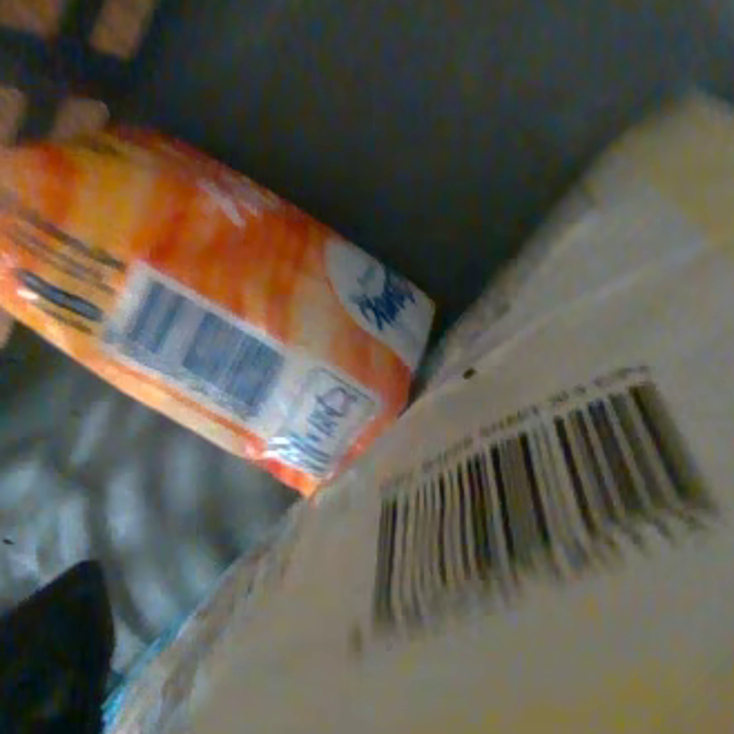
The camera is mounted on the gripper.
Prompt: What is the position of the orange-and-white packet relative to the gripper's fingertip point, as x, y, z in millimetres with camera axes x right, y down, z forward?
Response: (-21, -37, 20)

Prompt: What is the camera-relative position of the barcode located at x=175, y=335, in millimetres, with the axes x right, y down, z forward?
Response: (-32, -1, 116)

